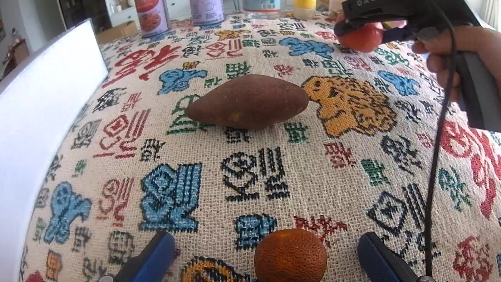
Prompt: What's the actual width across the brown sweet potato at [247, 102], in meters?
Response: That'd be about 0.038 m.

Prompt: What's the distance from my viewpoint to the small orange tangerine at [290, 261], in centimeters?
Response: I'd estimate 8.4 cm.

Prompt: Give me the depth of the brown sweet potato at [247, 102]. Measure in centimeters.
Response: The depth is 13.7 cm.

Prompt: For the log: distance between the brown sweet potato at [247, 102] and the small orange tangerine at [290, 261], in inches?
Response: approx 3.9 in

